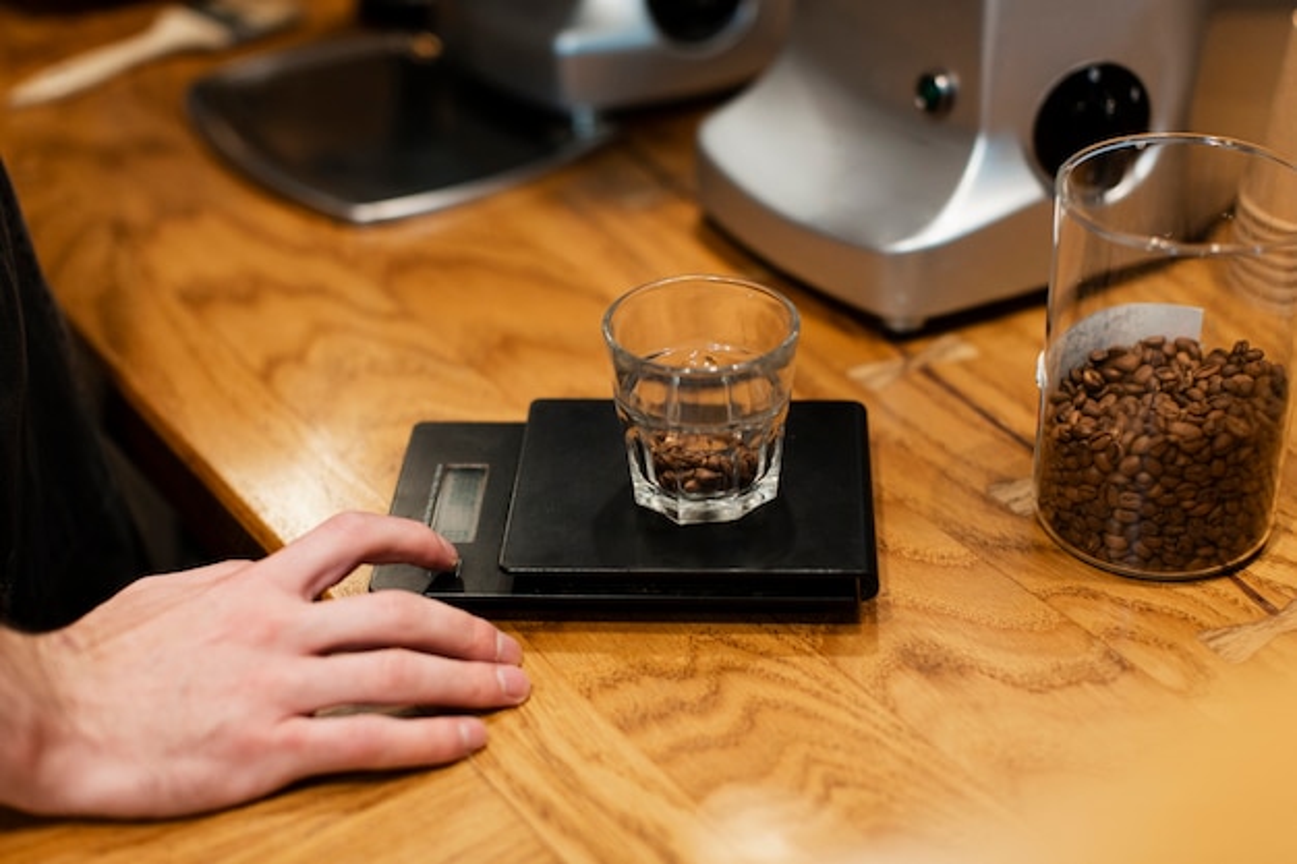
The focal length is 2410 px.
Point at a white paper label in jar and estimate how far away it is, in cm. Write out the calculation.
Pixel: (1121, 332)
Edges: (1036, 369), (1200, 307)
Span in the image = sqrt((1200 - 1036)^2 + (369 - 307)^2) = 175 px
Real span: about 6.7 cm
Distance = focal length * real span / span in the image = 2410 * 6.7 / 175 = 92.3 cm
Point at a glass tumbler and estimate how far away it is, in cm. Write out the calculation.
Pixel: (703, 392)
Edges: (699, 276), (705, 521)
Span in the image = sqrt((705 - 699)^2 + (521 - 276)^2) = 245 px
Real span: about 9.3 cm
Distance = focal length * real span / span in the image = 2410 * 9.3 / 245 = 91.5 cm
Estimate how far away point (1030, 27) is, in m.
1.034
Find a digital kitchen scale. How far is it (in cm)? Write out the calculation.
Pixel: (624, 550)
Edges: (392, 512), (873, 533)
Span in the image = sqrt((873 - 392)^2 + (533 - 512)^2) = 481 px
Real span: about 18.3 cm
Distance = focal length * real span / span in the image = 2410 * 18.3 / 481 = 91.7 cm
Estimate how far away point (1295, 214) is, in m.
0.918
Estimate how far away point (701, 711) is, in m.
0.868
